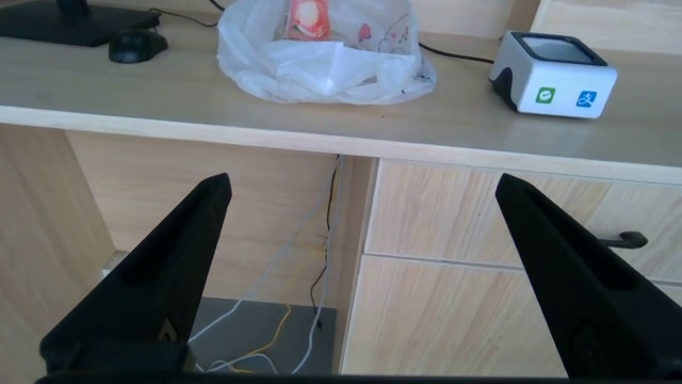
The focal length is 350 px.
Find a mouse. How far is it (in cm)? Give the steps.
Location: (135, 44)
Edge pixels: (109, 46), (167, 46)
Apparent size = 167 - 109 = 58 px
Physical size ≈ 7.2 cm
Distance from the camera = focal length · physical size / apparent size = 350 · 7.2 / 58 = 43.4 cm
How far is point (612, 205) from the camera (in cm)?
34.6
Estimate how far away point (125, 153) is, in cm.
88.4
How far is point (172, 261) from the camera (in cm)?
8.5
